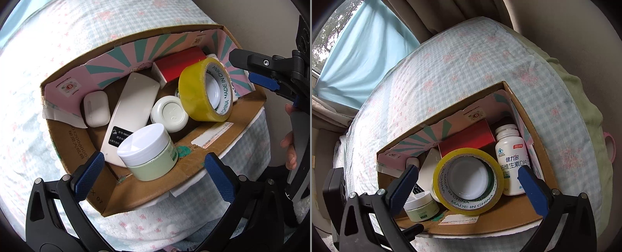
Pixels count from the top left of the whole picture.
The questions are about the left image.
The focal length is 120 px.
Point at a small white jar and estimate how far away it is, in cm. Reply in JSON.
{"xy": [170, 114], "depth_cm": 16.8}
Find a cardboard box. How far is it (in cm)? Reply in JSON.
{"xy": [229, 143], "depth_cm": 12.0}
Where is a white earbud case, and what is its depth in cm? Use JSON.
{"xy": [96, 108], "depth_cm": 17.5}
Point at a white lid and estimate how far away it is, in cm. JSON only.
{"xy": [149, 153], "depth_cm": 11.8}
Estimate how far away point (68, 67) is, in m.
0.100
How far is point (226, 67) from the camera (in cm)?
20.4
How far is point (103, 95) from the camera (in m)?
0.180
